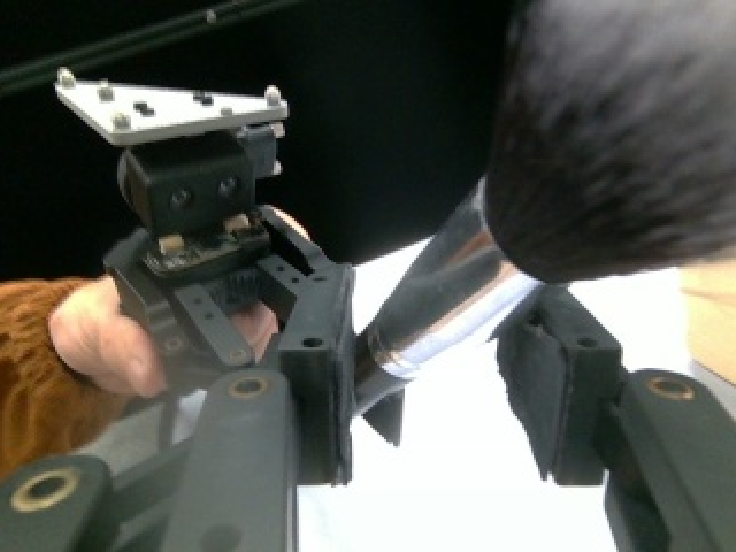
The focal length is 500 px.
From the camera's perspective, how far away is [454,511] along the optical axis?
23.4cm

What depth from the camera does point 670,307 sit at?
0.311 meters

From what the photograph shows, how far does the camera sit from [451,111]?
0.743 m

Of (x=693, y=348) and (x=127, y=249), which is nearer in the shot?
(x=127, y=249)

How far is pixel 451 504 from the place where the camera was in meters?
0.237

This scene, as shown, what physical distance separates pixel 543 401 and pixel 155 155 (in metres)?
0.163

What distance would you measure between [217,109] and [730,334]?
0.242m

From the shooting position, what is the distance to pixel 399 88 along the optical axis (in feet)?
2.319

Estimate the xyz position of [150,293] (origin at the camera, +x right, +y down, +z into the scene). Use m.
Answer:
(-0.079, 0.006, 0.184)

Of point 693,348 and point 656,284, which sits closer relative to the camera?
point 693,348

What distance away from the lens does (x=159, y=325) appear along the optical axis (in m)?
0.177

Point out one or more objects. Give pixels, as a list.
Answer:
- chrome ferrule (438,304)
- bristles (677,127)

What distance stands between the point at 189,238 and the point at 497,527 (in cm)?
18.1

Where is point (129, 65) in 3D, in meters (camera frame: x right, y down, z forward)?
(-0.287, -0.255, 0.609)

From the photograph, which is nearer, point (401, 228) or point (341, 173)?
point (341, 173)

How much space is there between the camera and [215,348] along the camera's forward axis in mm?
161

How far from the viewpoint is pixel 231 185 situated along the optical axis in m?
0.199

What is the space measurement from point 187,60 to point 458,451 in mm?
580
